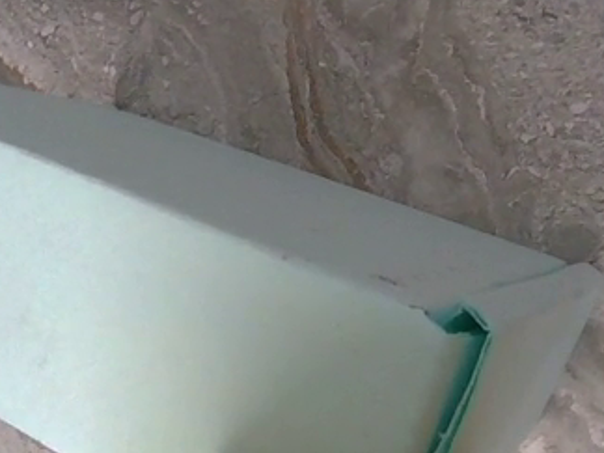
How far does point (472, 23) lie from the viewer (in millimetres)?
178

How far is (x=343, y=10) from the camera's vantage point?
0.195 metres

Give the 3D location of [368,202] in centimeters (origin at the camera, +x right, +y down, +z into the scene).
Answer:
(1.5, -0.6, 16.8)

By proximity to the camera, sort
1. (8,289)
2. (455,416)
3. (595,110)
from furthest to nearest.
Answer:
(595,110)
(8,289)
(455,416)

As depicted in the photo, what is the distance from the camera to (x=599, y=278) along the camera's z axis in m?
0.161

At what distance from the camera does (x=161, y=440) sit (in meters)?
0.096

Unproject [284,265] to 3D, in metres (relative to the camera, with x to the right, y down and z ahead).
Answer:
(-0.002, 0.005, 0.085)

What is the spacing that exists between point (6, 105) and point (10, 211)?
0.168ft

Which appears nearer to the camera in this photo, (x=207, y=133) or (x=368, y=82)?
(x=368, y=82)

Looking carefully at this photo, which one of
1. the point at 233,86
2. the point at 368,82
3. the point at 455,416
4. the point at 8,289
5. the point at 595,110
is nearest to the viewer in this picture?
the point at 455,416

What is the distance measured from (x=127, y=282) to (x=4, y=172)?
2.9cm

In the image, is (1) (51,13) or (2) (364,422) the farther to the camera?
(1) (51,13)

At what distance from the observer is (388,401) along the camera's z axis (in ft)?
0.260

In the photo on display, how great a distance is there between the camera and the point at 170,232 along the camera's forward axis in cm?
9.4

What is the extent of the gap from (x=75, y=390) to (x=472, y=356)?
0.057 m

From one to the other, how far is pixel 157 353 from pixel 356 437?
3.0cm

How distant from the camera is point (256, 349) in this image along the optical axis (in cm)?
8.8

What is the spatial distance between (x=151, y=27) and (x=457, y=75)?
10.0 cm

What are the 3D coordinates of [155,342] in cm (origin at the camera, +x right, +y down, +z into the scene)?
(-1.9, 1.5, 9.6)

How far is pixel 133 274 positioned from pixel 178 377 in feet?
0.049

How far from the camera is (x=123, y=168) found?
115 millimetres

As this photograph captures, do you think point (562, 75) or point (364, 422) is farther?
point (562, 75)

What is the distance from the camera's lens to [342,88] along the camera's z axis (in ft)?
0.644
